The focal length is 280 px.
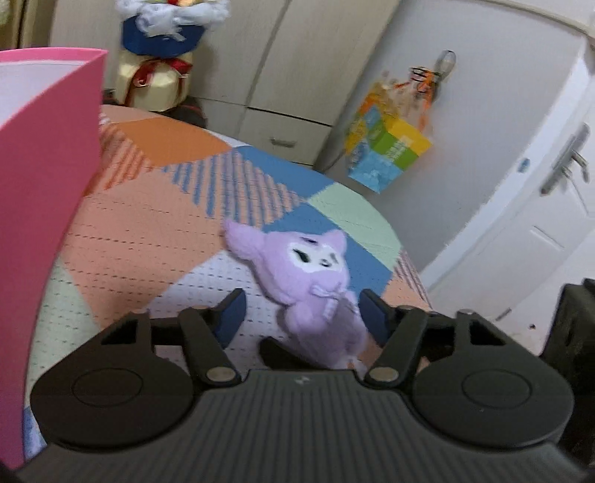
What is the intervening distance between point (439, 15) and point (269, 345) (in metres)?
0.909

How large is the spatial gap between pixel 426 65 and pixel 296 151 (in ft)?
1.882

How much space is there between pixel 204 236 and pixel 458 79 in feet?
2.165

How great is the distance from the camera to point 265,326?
0.569ft

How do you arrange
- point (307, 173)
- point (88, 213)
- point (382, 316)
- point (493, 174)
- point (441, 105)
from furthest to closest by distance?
point (441, 105), point (493, 174), point (307, 173), point (88, 213), point (382, 316)

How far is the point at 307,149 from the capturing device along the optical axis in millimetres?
1039

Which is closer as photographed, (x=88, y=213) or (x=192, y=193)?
(x=88, y=213)

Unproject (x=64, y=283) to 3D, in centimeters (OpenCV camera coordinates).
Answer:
(-15.2, 3.5, 12.8)

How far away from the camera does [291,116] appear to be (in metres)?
0.903

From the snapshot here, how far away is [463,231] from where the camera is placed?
1.667 ft

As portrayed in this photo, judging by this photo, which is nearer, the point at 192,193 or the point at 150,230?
the point at 150,230

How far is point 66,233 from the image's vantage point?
0.488 feet

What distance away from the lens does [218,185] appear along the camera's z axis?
0.867ft

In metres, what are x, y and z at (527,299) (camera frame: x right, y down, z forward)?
(1.125, 0.349, 0.999)

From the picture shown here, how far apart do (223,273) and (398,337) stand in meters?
0.139

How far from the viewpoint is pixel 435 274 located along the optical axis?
2.003 feet

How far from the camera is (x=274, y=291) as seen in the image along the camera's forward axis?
170 mm

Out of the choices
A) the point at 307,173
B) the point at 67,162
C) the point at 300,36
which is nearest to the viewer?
the point at 67,162

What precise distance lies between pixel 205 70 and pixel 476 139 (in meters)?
0.738

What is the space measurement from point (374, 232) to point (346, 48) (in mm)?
738

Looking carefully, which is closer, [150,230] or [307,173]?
[150,230]

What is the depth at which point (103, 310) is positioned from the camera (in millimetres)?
131

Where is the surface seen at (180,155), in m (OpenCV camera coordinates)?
(-0.130, -0.080, 0.274)
